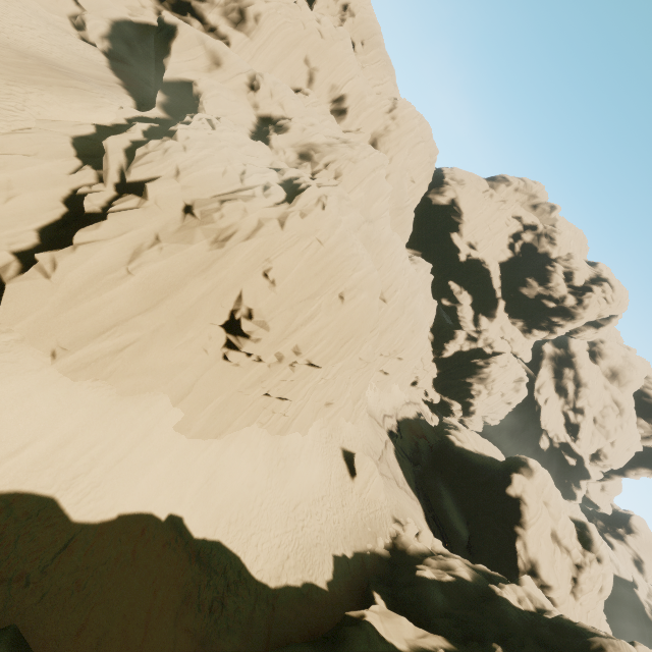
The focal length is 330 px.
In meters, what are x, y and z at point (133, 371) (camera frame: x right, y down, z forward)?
(-7.07, 1.67, 12.01)

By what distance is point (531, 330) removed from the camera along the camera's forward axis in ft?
188

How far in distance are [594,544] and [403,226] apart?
3870cm

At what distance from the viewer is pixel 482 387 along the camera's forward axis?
186ft

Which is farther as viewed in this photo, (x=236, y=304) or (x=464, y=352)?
(x=464, y=352)

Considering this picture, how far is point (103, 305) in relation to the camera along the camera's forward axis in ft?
35.8

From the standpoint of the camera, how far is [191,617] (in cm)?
1134

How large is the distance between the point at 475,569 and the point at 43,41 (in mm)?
46147

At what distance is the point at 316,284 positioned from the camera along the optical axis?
1565cm

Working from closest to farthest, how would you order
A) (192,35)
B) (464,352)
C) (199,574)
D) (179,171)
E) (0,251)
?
(0,251), (199,574), (179,171), (192,35), (464,352)

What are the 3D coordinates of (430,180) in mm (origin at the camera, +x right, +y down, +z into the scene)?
(18408, -25592, 57469)

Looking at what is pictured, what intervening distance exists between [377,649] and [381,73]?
5525cm

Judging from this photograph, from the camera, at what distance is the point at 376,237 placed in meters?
26.7

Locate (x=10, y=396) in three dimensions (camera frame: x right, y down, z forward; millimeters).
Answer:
(-8622, 1936, 8914)

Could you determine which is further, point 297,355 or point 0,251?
point 297,355

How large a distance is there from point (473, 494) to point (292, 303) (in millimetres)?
33801

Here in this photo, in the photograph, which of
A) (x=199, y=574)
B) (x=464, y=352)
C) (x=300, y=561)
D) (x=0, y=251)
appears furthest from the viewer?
(x=464, y=352)

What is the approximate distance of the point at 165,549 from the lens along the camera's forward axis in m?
11.7

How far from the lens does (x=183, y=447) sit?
1319 cm

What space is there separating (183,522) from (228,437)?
375 centimetres

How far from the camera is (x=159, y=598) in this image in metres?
10.6

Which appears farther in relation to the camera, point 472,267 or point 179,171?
point 472,267

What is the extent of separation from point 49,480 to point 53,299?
17.5 ft
